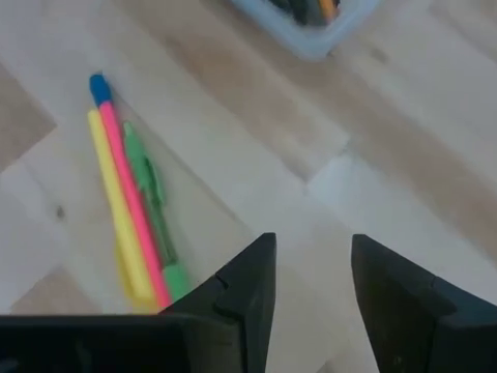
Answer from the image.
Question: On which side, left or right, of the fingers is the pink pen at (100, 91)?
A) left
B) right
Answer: A

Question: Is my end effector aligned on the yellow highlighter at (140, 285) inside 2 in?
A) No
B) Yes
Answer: A

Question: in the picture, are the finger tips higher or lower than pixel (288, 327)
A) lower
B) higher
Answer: B

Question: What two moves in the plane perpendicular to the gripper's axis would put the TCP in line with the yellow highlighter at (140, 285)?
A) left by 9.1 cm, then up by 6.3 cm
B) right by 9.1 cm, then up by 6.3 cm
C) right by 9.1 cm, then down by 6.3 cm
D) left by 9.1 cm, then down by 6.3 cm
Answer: D

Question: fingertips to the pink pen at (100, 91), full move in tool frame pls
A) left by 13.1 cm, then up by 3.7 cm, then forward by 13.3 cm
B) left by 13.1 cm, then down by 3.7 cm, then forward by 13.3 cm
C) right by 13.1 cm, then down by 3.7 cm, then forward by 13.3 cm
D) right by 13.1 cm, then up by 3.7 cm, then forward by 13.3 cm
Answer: A

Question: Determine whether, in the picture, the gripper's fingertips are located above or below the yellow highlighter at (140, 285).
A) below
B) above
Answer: B

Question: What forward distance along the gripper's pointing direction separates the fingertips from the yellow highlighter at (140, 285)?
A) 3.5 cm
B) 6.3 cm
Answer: B

